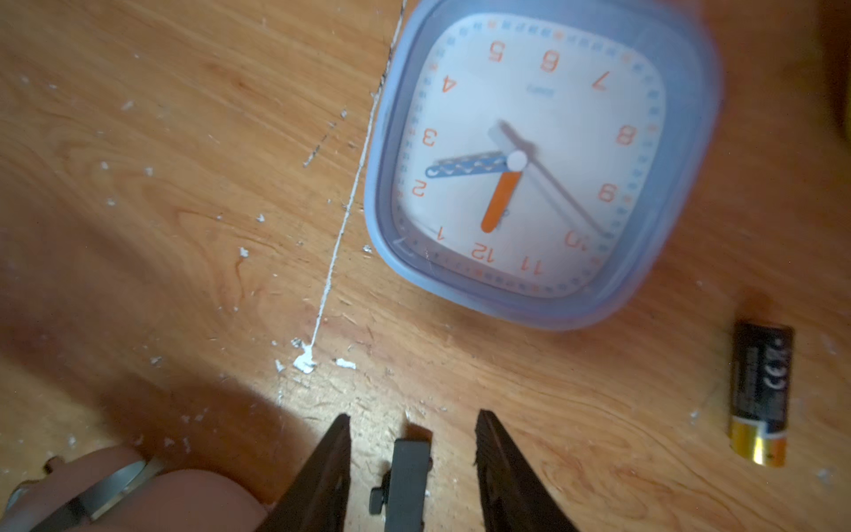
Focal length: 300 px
Distance of the black cover strip from the lens? In cm, please.
The black cover strip sits about 13.7 centimetres away.

In this picture, the blue square clock is left of the gripper or right?
Right, as far as I can tell.

Does reaching the black-and-gold battery mean moving the hand left or right?
For the black-and-gold battery, it's right.

What left-right and up-down translation of the end effector aligns it with the black cover strip, leaving depth alone? In cm, please.
Adjust 0.4 centimetres to the left and 5.8 centimetres down.

For the hand to aim right at the blue square clock, up or down according to its camera?
Should be up.

How far forward is the black-and-gold battery, measured from the fingertips along where the gripper points? In cm, please.
About 2.0 centimetres, forward only.

